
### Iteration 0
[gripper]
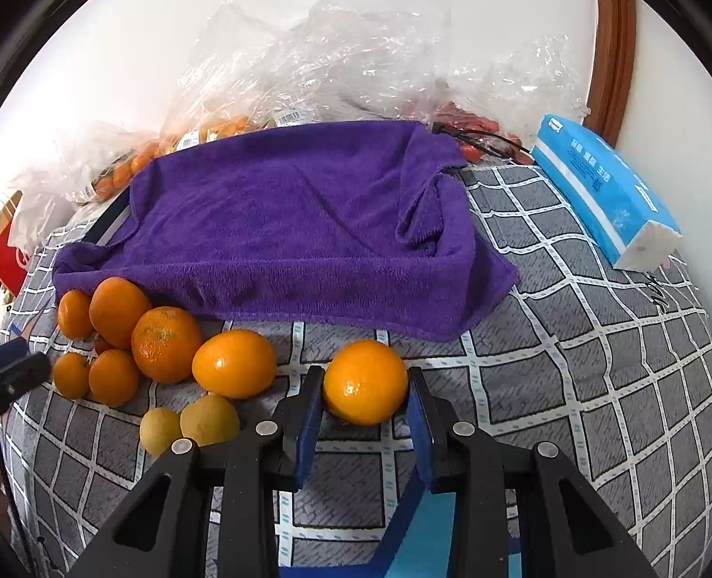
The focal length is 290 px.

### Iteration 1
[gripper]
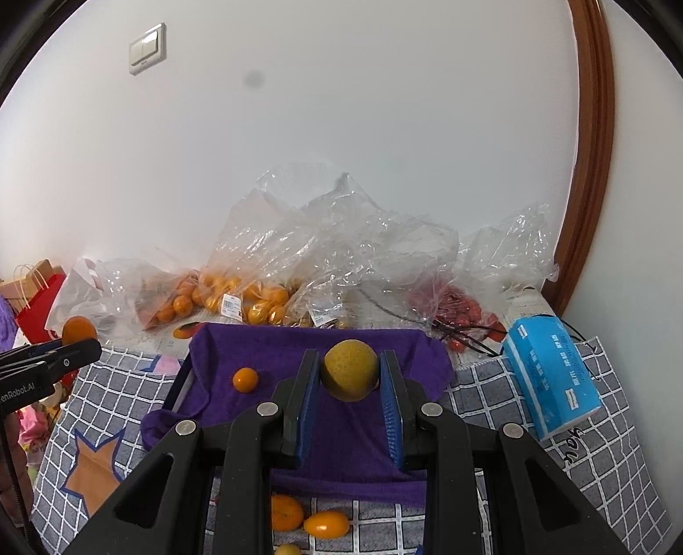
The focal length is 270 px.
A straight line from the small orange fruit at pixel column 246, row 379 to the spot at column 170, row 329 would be 23 cm long.
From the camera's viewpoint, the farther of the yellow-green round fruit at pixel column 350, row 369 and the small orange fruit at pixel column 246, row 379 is the small orange fruit.
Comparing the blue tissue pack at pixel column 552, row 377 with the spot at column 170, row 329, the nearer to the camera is the blue tissue pack at pixel column 552, row 377.
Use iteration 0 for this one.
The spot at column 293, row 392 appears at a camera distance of 12 cm.
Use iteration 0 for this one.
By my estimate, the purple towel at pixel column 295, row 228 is 19 cm from the camera.
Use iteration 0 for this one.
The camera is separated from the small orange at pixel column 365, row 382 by 10 cm.
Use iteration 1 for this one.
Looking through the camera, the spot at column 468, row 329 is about 36 cm away.
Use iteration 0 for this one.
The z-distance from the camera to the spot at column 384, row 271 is 12 cm.
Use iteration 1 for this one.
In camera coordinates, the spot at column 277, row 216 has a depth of 38 cm.
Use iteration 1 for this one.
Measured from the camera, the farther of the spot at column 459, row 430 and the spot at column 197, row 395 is the spot at column 197, row 395.
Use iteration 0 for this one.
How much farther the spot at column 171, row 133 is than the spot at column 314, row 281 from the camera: 21 cm.
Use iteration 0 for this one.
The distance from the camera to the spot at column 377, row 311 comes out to 13 cm.
